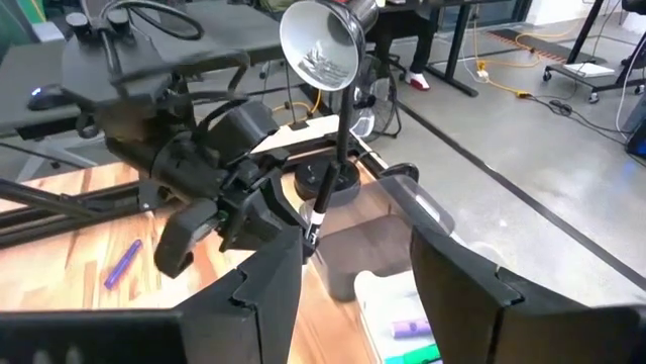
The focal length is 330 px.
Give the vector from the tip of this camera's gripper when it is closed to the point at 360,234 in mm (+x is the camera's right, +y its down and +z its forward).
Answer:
(41, 67, 432)

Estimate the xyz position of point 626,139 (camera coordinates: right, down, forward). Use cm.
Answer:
(221.3, -32.1, 241.4)

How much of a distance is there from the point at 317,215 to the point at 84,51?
21.2 centimetres

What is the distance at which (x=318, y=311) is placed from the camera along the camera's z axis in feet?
1.433

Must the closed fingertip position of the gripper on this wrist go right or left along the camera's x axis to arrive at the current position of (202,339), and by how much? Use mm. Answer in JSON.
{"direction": "left", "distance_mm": 26}

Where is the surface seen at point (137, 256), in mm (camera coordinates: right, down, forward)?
(-298, 115, 504)

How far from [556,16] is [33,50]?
586.6cm

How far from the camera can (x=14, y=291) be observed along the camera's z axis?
0.455 metres

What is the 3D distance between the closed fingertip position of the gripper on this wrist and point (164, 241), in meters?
0.161

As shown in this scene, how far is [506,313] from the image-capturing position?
57 mm

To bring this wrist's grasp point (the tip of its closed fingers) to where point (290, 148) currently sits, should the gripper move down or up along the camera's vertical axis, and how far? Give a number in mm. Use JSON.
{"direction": "up", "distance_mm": 92}

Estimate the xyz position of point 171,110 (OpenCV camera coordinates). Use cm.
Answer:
(-12.6, -5.7, 25.8)

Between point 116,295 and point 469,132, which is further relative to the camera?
point 469,132

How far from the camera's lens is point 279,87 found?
3.061 metres

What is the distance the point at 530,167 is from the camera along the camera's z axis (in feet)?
6.966

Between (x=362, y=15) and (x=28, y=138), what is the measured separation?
2.623 feet

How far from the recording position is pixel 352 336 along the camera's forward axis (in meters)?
0.412

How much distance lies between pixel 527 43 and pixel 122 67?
496.6 cm

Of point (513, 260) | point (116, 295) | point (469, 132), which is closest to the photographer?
point (116, 295)

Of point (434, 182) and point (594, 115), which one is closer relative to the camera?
point (434, 182)

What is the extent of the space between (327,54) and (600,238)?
1.873 metres

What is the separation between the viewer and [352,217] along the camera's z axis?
0.567 meters

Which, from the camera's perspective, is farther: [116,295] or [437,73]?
[437,73]

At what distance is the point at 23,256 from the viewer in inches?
19.75

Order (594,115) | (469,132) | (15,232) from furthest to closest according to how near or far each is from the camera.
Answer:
(594,115) > (469,132) > (15,232)

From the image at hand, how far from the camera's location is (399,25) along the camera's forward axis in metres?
2.692

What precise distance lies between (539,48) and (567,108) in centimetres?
167.1
